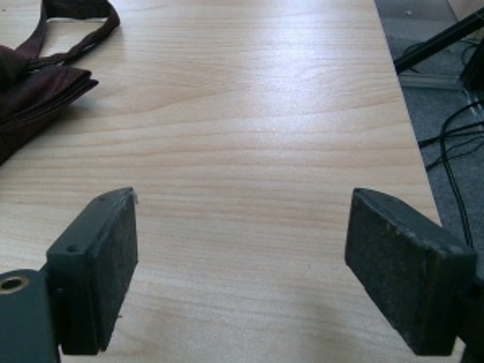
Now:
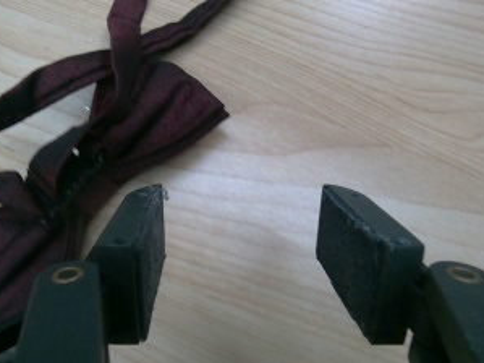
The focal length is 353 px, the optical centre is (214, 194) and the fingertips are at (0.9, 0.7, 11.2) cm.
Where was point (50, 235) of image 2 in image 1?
out of view
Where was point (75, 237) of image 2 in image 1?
out of view
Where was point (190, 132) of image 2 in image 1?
[66, 95]
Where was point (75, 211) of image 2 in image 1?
out of view
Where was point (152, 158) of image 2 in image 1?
[34, 113]
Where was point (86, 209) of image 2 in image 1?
out of view
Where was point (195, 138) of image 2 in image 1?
[71, 100]
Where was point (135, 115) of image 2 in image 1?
[20, 90]
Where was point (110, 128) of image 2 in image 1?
out of view
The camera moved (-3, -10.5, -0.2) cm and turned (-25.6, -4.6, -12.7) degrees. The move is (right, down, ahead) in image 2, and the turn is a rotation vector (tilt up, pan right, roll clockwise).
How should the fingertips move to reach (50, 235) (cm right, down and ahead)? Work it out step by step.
Match in image 1: out of view, so can't triangulate
Estimated depth ≈ 12.9 cm
Right of the camera = (x - centre x) · depth / focal length = (50 - 214) · 12.9 / 353 = -6.0 cm
Down from the camera = (y - centre y) · depth / focal length = (235 - 194) · 12.9 / 353 = 1.5 cm
From the fingertips = (right, down, depth) - fingertips = (-6.0, 1.5, 12.9) - (0.9, 0.7, 11.2) = (-6.9, 0.8, 1.7) cm
Between the fingers? no
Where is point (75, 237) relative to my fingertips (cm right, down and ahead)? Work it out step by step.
Match in image 1: out of view, so can't triangulate
Estimated depth ≈ 13.2 cm
Right of the camera = (x - centre x) · depth / focal length = (75 - 214) · 13.2 / 353 = -5.2 cm
Down from the camera = (y - centre y) · depth / focal length = (237 - 194) · 13.2 / 353 = 1.6 cm
From the fingertips = (right, down, depth) - fingertips = (-5.2, 1.6, 13.2) - (0.9, 0.7, 11.2) = (-6.1, 0.9, 2.0) cm
Between the fingers? no
